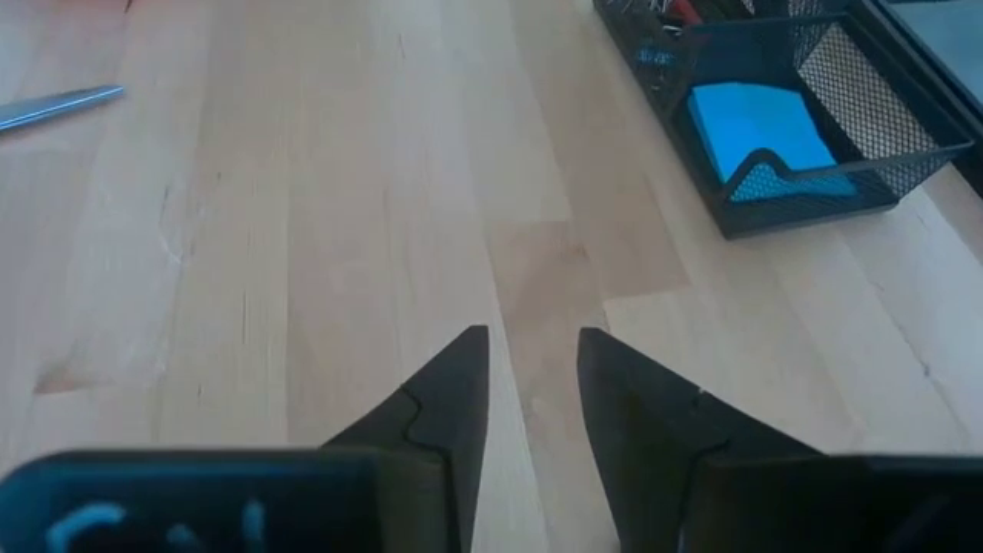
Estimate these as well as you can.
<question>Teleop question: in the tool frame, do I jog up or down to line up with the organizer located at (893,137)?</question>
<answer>up</answer>
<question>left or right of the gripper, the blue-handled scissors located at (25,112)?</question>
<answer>left</answer>
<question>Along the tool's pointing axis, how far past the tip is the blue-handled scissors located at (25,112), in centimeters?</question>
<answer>17.4</answer>
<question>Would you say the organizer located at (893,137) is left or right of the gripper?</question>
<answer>right</answer>
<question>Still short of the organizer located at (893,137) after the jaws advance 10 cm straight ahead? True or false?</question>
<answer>True.</answer>
